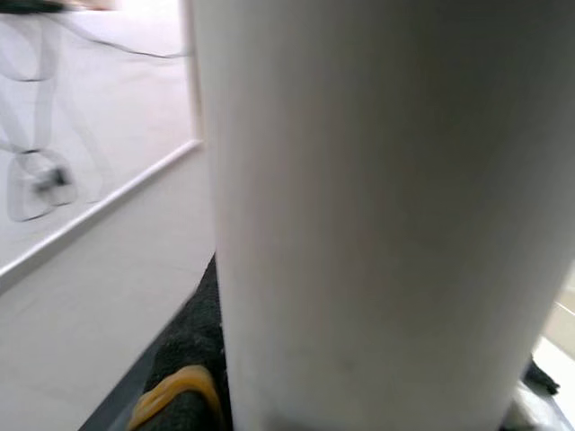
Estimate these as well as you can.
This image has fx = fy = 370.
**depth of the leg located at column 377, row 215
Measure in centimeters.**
4.9 cm

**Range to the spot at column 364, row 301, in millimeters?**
54 mm

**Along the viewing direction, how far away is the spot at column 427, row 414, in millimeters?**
62 mm

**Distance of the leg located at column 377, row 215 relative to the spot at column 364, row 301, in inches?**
0.5 in

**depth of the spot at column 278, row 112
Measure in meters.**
0.048 m

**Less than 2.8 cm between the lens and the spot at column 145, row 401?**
Nope

